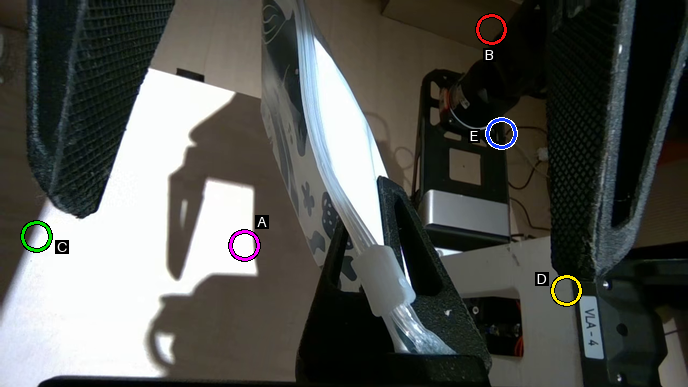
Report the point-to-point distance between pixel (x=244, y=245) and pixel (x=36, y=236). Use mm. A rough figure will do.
133 mm
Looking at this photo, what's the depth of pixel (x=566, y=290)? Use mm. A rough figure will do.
254 mm
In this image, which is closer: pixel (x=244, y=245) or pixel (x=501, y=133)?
Pixel (x=244, y=245)
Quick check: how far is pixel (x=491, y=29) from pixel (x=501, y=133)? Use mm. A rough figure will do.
1039 mm
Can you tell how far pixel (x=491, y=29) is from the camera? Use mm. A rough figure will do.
1374 mm
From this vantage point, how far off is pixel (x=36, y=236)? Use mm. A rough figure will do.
230 mm
